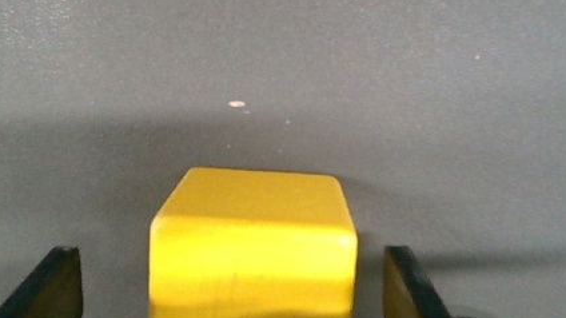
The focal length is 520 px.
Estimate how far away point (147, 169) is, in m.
0.17
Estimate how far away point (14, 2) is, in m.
0.17
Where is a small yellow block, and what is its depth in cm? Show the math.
Pixel: (254, 247)
Edge pixels: (150, 283), (353, 288)
Apparent size = √((353 - 150)² + (288 - 283)²) = 203 px
Real size ≈ 4.6 cm
Depth = focal length × real size / apparent size = 520 × 4.6 / 203 = 11.8 cm
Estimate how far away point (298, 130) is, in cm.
16.9
